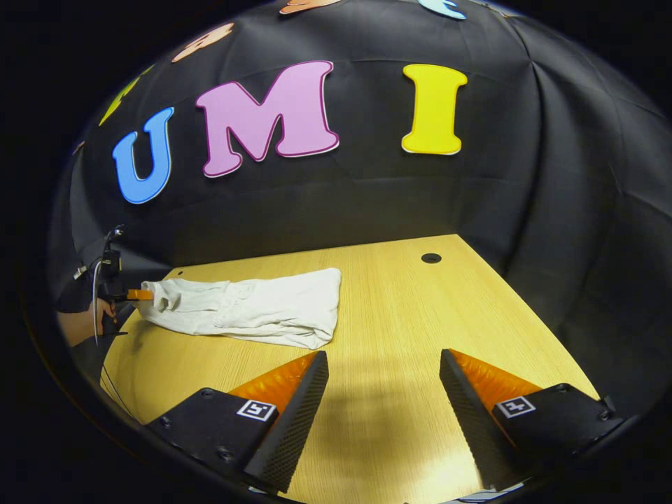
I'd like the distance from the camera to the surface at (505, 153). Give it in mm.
452

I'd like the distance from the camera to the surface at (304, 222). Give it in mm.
642

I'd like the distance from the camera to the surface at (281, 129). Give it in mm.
462

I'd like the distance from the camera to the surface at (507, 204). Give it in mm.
529

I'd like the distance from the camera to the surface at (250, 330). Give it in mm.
416

